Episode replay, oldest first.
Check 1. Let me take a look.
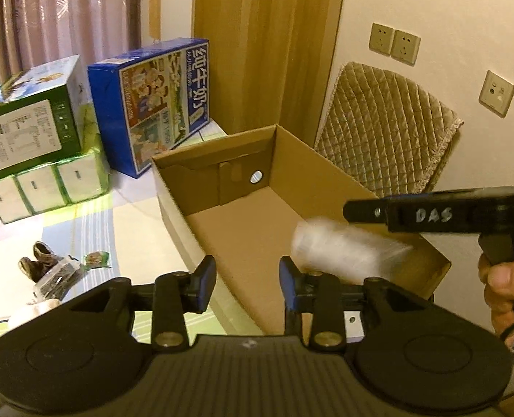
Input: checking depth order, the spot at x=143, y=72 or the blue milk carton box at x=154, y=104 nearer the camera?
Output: the spot at x=143, y=72
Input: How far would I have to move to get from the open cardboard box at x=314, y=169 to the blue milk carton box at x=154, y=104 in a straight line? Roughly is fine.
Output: 32 cm
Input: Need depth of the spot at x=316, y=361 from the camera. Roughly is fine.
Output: 5 cm
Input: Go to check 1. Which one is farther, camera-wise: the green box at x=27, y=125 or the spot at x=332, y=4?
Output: the spot at x=332, y=4
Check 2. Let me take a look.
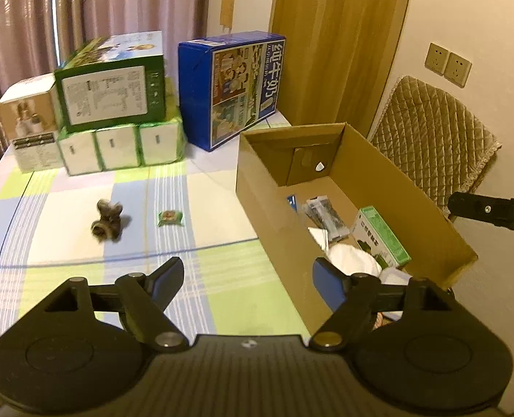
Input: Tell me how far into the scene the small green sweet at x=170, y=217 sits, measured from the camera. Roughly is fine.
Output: 42 cm
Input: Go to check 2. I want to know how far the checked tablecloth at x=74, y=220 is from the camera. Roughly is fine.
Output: 39 cm
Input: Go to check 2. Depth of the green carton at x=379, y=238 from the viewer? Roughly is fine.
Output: 38 cm
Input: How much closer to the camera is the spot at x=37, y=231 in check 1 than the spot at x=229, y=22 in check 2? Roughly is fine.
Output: 48 cm
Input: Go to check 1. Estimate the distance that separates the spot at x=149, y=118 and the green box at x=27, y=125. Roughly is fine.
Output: 23 cm
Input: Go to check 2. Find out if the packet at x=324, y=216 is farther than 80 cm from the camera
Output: no
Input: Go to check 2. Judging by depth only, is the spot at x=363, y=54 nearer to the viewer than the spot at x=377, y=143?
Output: yes
